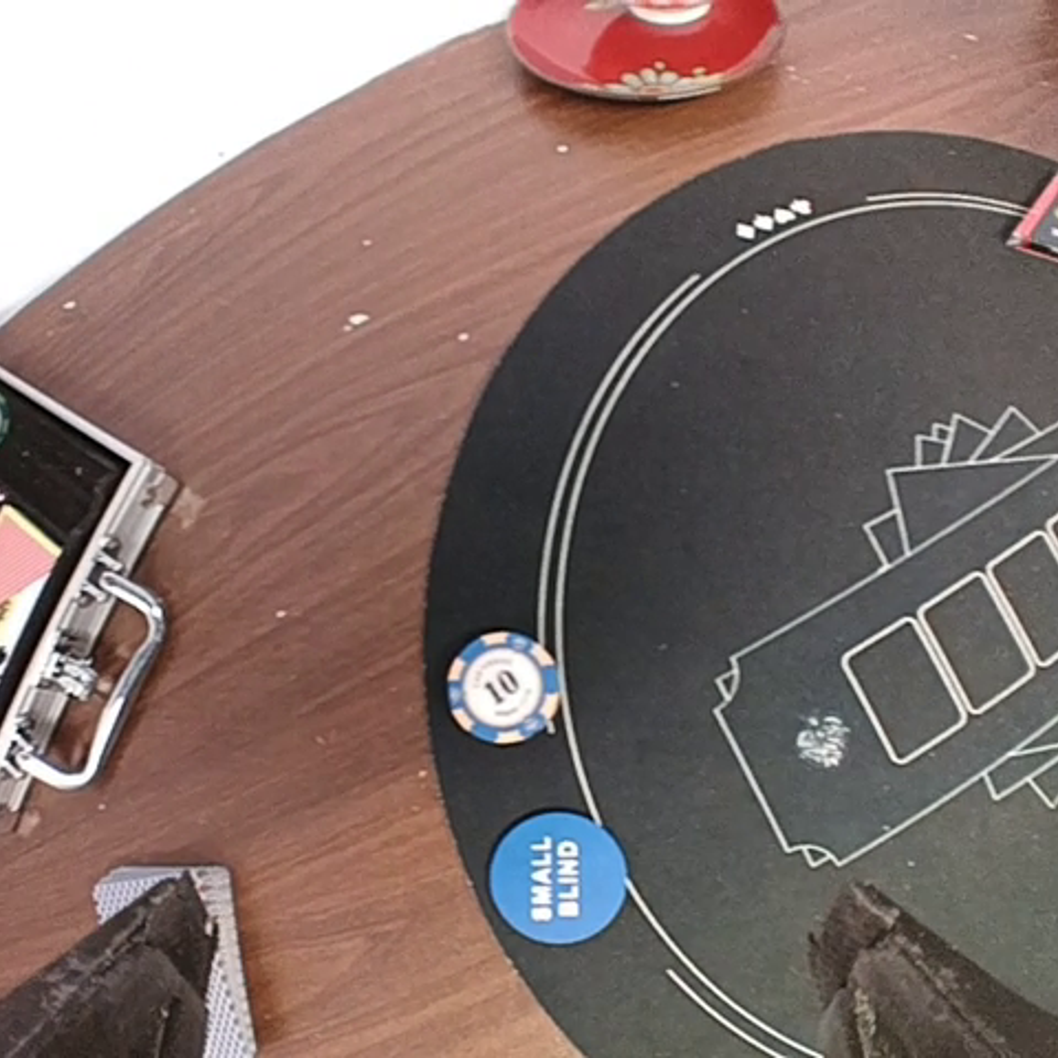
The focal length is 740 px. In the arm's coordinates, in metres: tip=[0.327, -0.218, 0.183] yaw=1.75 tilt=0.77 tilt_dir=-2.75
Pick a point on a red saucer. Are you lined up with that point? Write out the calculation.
Red saucer: pixel (585, 45)
Where the gripper would land if lowered straight down: (604, 848)
Gap right in the image ≈ 0.012 m, after correcting for the viewing angle (in raw pixels, the point is left of the landing spot)
Gap up in the image ≈ 0.409 m
Image right, in the arm's axes = (cos(yaw), sin(yaw)) = (cos(1.75), sin(1.75)) = (-0.178, 0.984)
Image up, in the arm's axes = (-sin(yaw), cos(yaw)) = (-0.984, -0.178)
Move = gap right × image right + gap up × image up = 0.012 × (-0.178, 0.984) + 0.409 × (-0.984, -0.178) = (-0.405, -0.061) m
Target = tip + move = (0.327, -0.218) + (-0.405, -0.061) = (-0.078, -0.279) m
Length of the move = √((-0.405)² + (-0.061)²) = 0.410 m
Lined up (within 0.02 m)? 0.410 ≥ 0.02, so no
